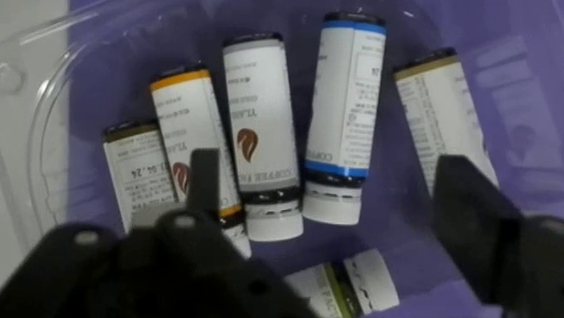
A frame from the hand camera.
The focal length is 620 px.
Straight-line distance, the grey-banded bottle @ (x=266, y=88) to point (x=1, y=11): 12.7 cm.
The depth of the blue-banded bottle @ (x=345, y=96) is 22.9 cm.
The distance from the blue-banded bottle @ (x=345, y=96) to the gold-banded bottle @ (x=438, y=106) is 3.3 cm.
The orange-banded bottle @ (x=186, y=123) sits 23.0 cm from the camera.
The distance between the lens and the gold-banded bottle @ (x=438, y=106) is 23.0 cm.
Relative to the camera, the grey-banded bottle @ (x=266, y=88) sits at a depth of 22.9 cm.
